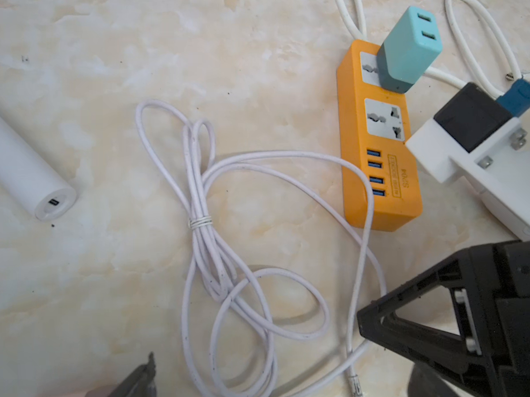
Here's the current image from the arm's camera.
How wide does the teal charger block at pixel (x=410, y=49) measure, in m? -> 0.041 m.
